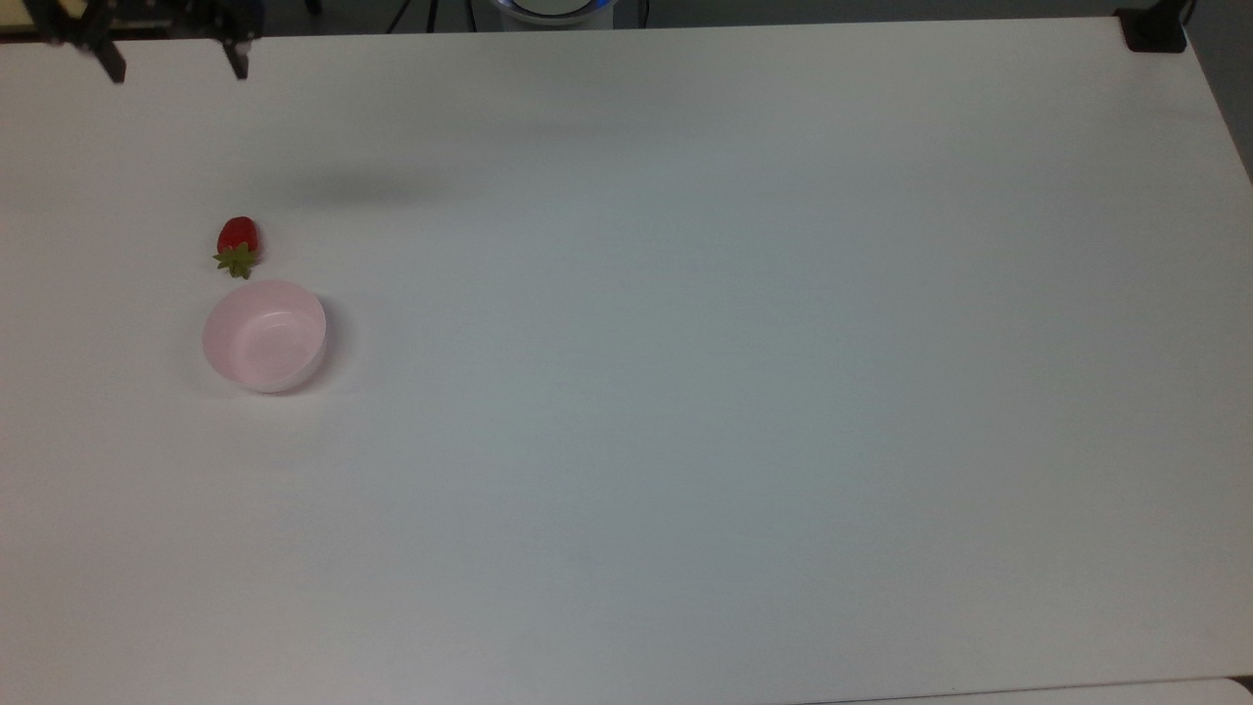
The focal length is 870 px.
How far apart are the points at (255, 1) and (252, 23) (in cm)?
2.1
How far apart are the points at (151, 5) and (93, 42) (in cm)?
7.2
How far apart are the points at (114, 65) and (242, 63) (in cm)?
9.4
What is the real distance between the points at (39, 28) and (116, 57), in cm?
5.7
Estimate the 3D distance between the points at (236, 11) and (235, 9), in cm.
0.1
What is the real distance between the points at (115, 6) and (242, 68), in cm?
9.6
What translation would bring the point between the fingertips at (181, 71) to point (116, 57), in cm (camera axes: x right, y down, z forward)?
-4.1, -0.6, -1.6
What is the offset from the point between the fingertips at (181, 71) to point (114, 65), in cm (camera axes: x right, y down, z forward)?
-4.1, 0.1, -2.0
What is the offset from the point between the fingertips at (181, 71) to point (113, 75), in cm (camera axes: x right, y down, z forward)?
-4.2, 0.9, -1.9
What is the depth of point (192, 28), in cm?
61.7
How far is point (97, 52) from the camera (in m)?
0.637
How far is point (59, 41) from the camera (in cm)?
62.3
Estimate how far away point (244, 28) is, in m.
0.628
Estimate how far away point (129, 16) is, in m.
0.610
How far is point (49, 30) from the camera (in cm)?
61.3
